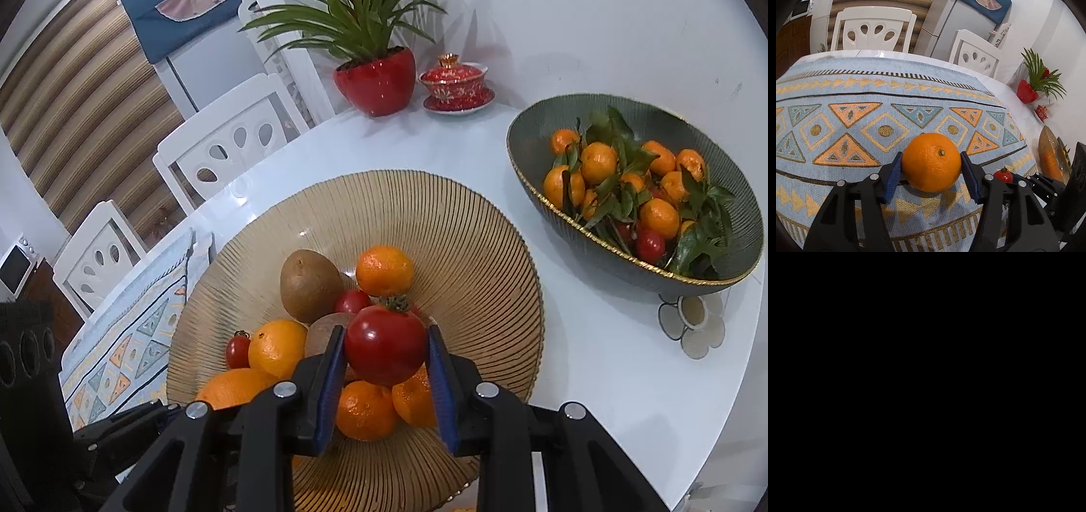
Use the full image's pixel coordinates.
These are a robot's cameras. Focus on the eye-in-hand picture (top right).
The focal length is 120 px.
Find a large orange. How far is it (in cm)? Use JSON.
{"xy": [931, 162], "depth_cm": 8.8}
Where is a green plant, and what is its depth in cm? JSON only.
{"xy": [1028, 92], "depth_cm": 51.8}
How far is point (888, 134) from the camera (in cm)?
14.2
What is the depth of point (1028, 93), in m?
0.519
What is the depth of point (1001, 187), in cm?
6.4
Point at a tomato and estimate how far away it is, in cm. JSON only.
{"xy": [1004, 175], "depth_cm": 13.1}
